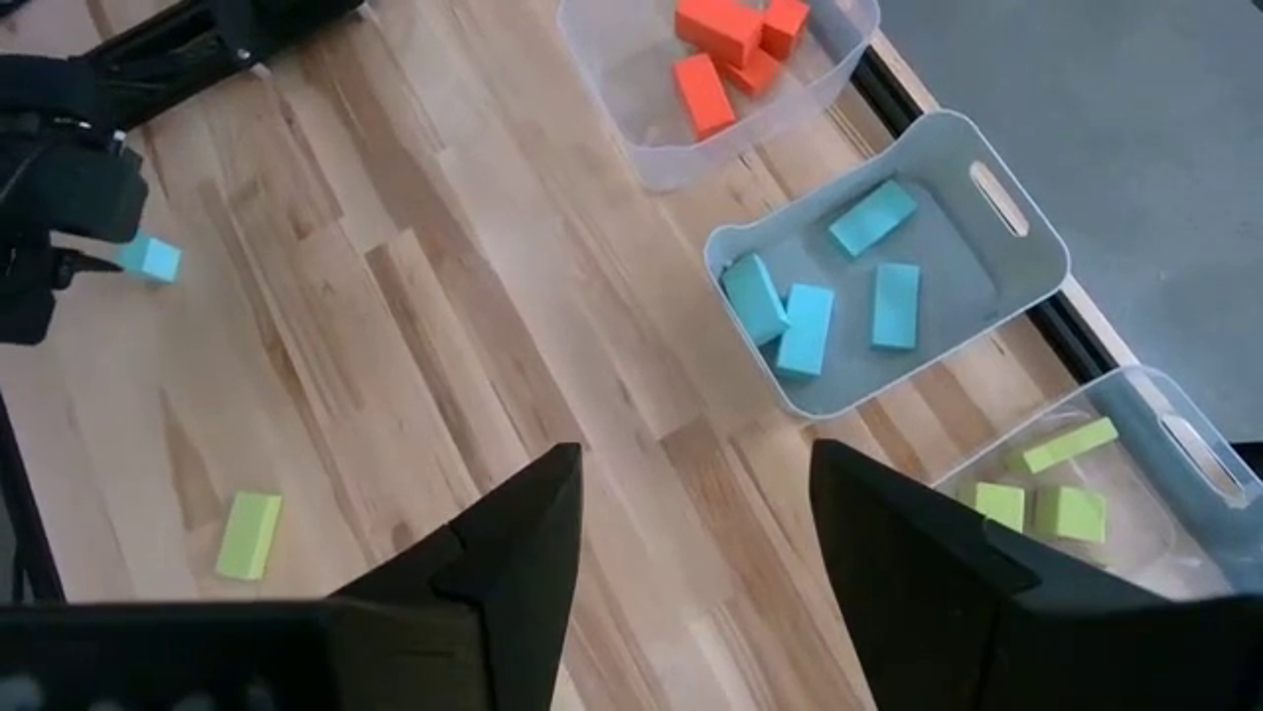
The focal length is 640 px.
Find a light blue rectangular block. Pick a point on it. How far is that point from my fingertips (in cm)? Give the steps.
Where the fingertips would meet: pixel (705, 466), depth ≈ 10.9 cm
Light blue rectangular block: pixel (896, 285), depth ≈ 45.4 cm
Forward = object depth - fingertip depth = 45.4 - 10.9 = 34.5 cm
Right of the fingertips ≈ 17.0 cm
Down from the fingertips ≈ -7.0 cm
Total distance = sqrt(forward^2 + right^2 + down^2) = sqrt(34.5^2 + 17.0^2 + (-7.0)^2) = 39.1 cm
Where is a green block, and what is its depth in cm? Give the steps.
Position in the image: (257, 506)
Edge pixels: (238, 577), (258, 495)
Span in the image = sqrt((258 - 238)^2 + (577 - 495)^2) = 84 px
True span ≈ 5.9 cm
Distance from the camera = focal length * true span / span in the image = 640 * 5.9 / 84 = 45.0 cm
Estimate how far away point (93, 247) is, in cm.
52.6
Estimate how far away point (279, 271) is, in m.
0.518
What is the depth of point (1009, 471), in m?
0.437
